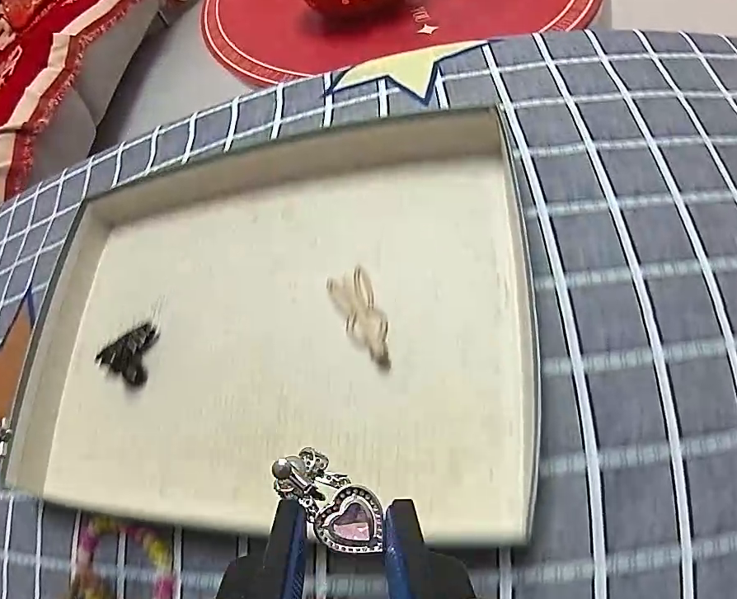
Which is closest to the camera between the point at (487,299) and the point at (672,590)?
the point at (672,590)
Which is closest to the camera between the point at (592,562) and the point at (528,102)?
the point at (592,562)
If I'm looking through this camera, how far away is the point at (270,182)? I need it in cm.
30.9 centimeters
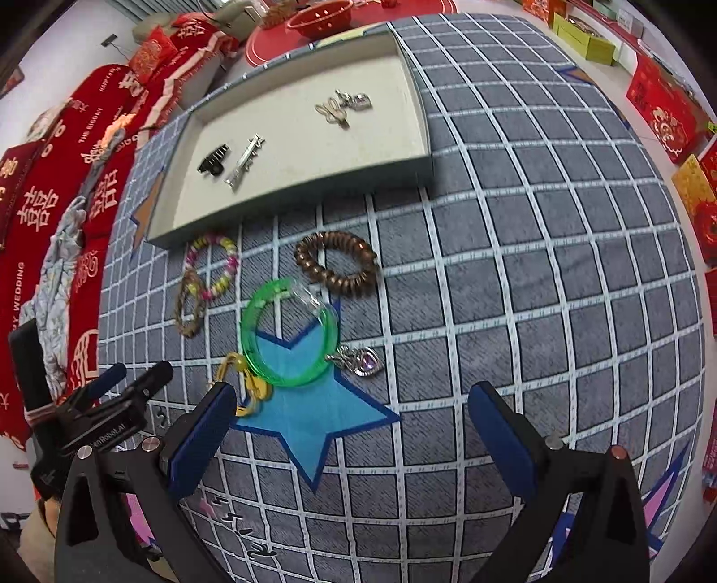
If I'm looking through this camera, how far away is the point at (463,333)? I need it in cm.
15.5 centimeters
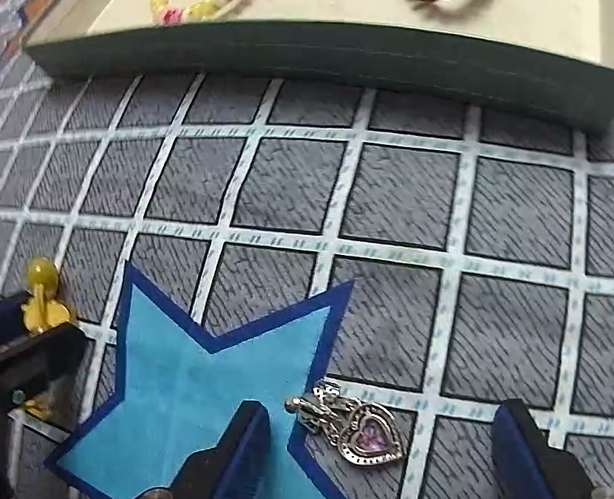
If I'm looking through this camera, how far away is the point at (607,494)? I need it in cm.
6.2 centimeters
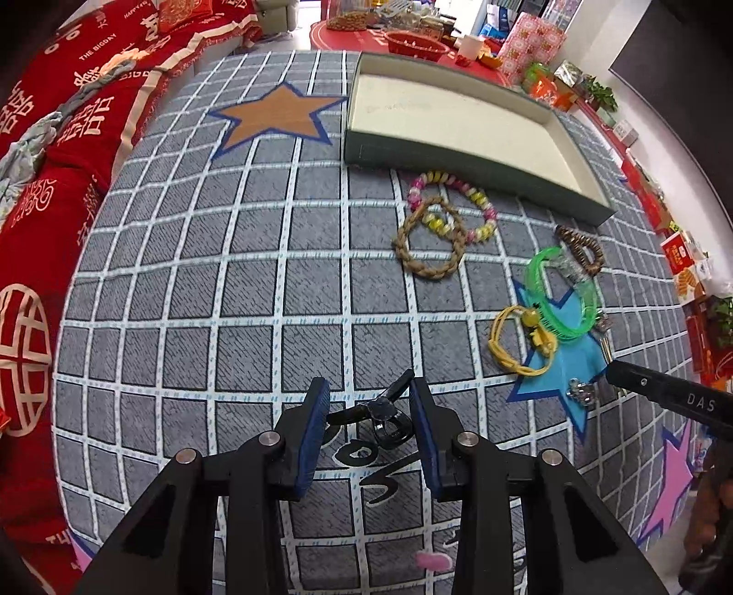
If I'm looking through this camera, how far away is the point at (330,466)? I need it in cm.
13.2 centimeters
